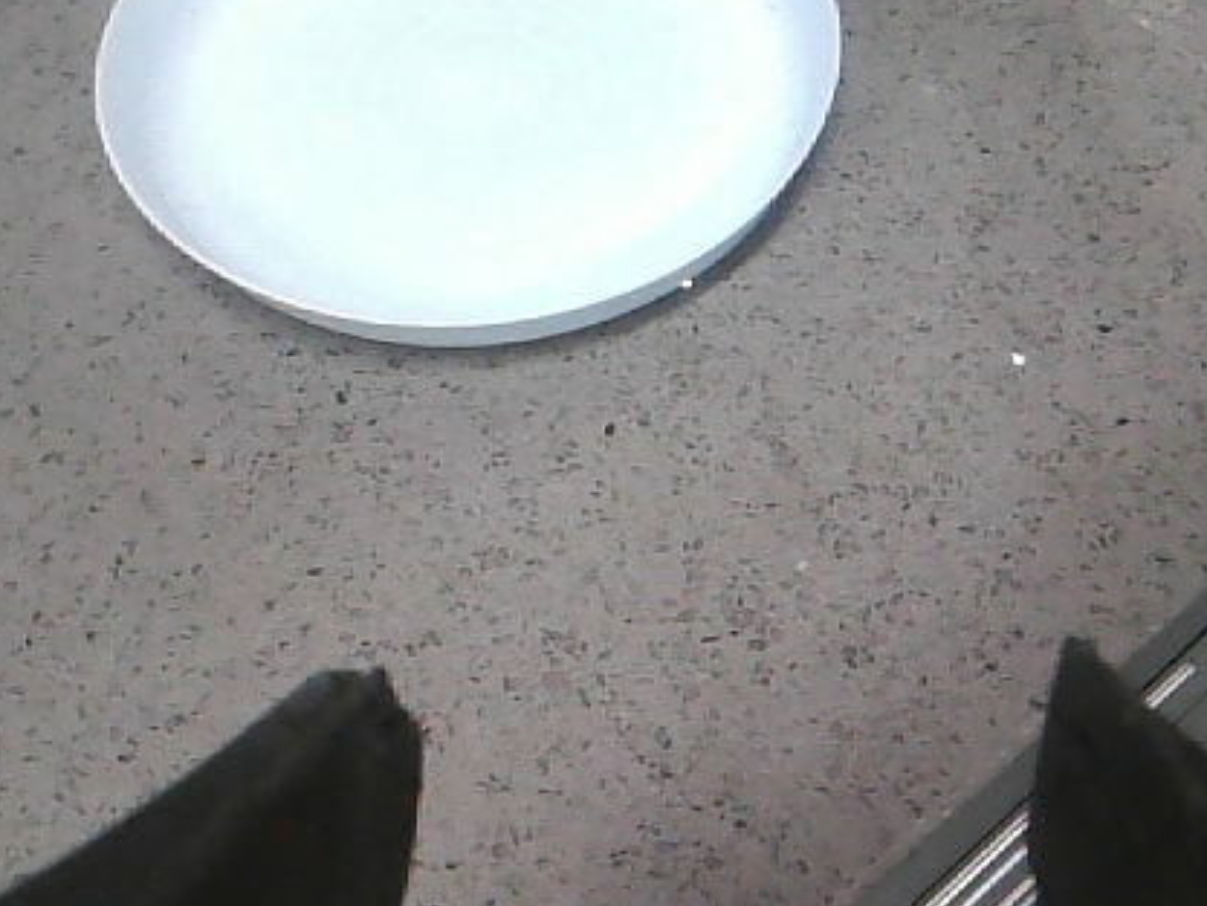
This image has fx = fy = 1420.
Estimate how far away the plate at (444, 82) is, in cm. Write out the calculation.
Real size ≈ 18.3 cm
Opposite edges: (96, 83), (835, 83)
Size in pixels = 835 - 96 = 739 px
Distance from the camera = focal length · real size / size in pixels = 1420 · 18.3 / 739 = 35.2 cm
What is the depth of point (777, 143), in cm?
35.5
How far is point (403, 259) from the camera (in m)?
0.34
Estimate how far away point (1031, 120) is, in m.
0.37
